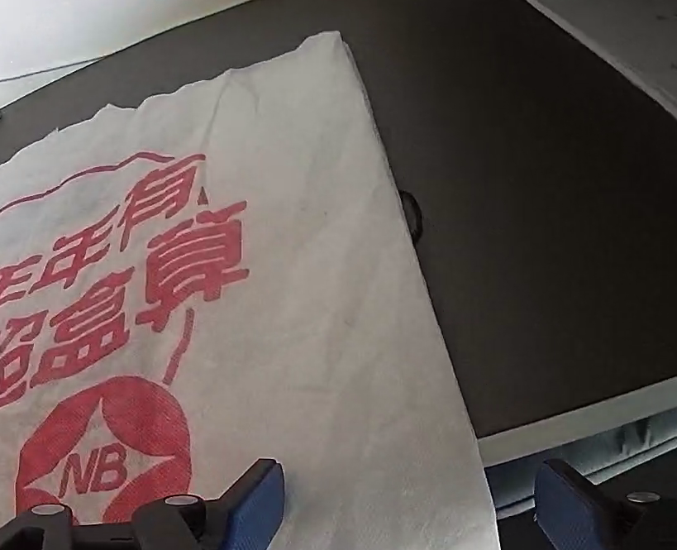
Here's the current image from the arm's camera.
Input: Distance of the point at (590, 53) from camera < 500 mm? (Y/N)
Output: Y.
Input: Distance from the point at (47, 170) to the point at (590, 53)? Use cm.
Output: Around 32.4 cm.
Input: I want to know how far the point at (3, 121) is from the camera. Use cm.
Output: Depth: 50.4 cm.
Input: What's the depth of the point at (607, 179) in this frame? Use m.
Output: Close to 0.200 m.
